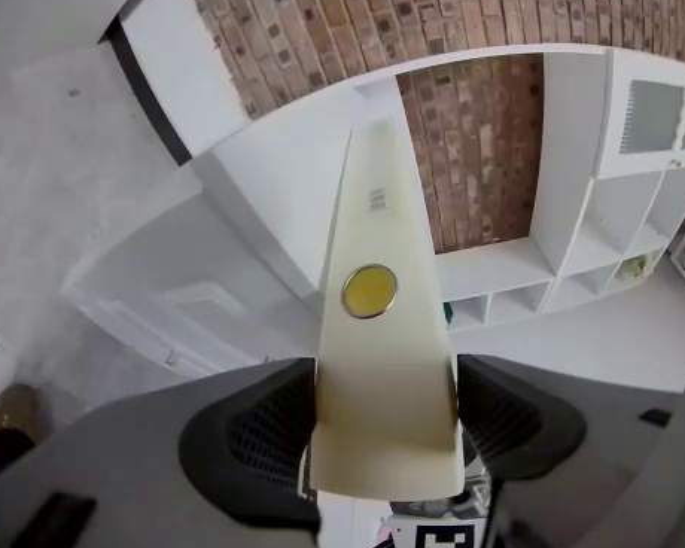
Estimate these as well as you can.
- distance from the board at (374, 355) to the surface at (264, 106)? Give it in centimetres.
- 80.6 centimetres
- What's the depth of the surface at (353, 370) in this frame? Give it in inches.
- 3.6 inches
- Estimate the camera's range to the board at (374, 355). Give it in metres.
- 0.091 metres
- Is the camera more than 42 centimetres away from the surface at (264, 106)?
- yes
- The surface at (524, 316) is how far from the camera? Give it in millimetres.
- 785 millimetres
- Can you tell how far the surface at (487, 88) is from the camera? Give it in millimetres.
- 427 millimetres
